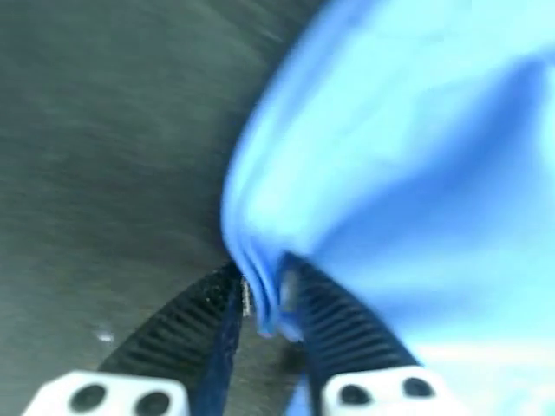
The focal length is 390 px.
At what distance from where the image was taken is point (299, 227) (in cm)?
12.8

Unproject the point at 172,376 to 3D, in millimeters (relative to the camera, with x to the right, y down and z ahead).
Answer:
(-21, 36, 82)

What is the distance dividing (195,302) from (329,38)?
3.11 inches

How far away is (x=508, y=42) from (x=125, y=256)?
5.35 inches

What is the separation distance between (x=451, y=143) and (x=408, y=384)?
0.072m

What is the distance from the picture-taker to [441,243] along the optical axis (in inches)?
5.21

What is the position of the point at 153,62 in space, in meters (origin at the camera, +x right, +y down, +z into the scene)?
(-0.033, -0.038, 0.109)

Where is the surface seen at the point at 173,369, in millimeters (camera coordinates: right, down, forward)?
(-21, 36, 84)

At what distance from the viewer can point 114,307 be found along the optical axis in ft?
0.502

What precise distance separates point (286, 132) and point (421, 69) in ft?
0.133

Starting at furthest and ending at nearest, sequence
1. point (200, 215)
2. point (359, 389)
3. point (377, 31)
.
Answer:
point (200, 215), point (377, 31), point (359, 389)

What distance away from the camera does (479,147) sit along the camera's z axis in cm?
11.8

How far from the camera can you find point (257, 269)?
0.126 meters

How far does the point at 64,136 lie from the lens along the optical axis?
0.391ft

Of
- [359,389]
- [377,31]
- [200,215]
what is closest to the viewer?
[359,389]

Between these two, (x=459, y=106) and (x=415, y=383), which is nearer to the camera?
(x=415, y=383)

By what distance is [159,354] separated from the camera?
88 millimetres

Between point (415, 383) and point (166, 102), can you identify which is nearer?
point (415, 383)

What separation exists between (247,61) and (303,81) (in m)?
0.016

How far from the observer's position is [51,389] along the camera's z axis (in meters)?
0.073

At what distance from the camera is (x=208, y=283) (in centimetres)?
11.4

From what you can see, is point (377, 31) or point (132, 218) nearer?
point (377, 31)

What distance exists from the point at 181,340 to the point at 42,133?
7.6 centimetres
